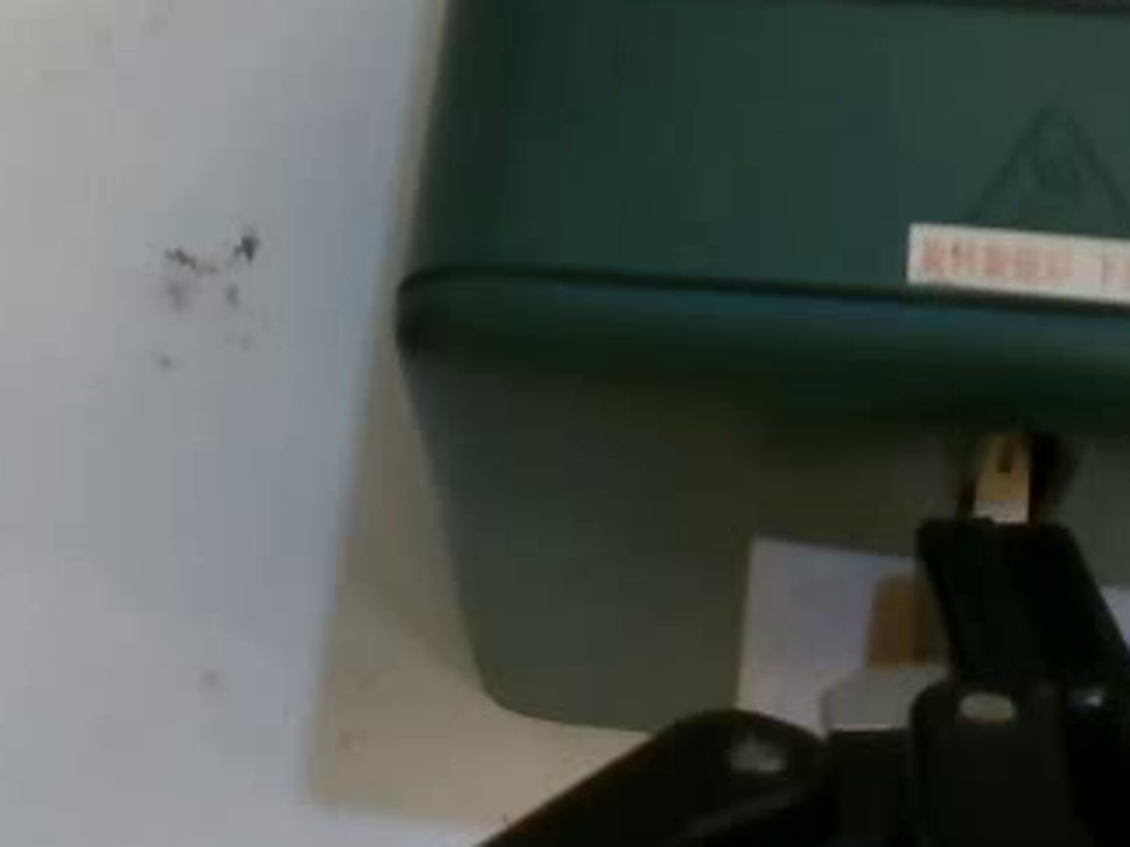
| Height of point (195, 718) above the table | 0.0 cm |
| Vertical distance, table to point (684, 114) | 16.0 cm |
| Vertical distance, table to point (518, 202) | 15.8 cm |
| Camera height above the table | 33.8 cm |
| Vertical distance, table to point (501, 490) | 11.9 cm |
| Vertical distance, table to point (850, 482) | 13.2 cm |
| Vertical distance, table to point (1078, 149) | 16.0 cm |
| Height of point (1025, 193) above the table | 16.0 cm |
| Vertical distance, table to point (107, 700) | 0.0 cm |
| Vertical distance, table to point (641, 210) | 15.9 cm |
